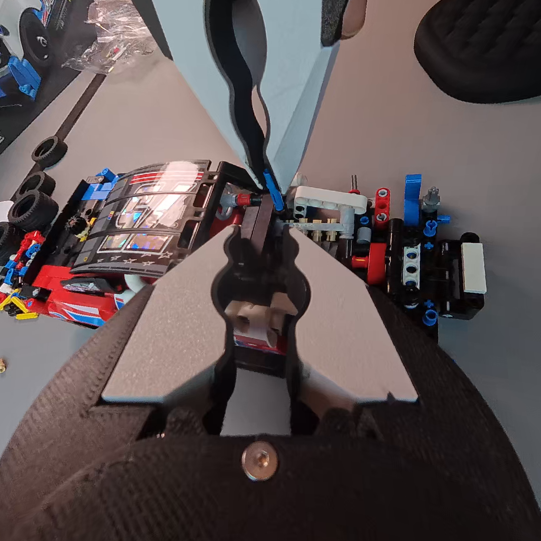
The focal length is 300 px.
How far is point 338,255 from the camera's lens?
159 millimetres

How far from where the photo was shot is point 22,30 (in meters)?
0.400

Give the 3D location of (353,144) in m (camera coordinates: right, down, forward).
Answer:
(0.064, -0.097, 0.225)

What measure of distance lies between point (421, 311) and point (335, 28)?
0.398 feet

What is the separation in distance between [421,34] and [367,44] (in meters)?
0.051

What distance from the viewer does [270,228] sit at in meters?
0.157

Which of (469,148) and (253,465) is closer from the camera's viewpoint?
(253,465)

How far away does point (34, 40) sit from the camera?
41.5 cm

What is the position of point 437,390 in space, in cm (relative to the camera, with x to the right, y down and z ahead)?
(3.6, 2.6, 6.8)

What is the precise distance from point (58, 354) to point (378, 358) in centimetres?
24.9

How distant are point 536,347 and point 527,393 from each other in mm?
21

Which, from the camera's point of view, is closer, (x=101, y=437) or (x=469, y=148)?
(x=101, y=437)

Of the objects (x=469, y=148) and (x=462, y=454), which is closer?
(x=462, y=454)

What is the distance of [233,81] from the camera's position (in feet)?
0.352

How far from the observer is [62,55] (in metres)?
0.448

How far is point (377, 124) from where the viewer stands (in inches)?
8.86

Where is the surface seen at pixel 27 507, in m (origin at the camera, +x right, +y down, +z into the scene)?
(-0.039, 0.038, 0.049)

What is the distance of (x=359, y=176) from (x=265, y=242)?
100 mm

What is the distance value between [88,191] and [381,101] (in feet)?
0.799

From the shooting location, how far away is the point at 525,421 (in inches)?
5.20

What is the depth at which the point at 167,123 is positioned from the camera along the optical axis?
32.2 centimetres
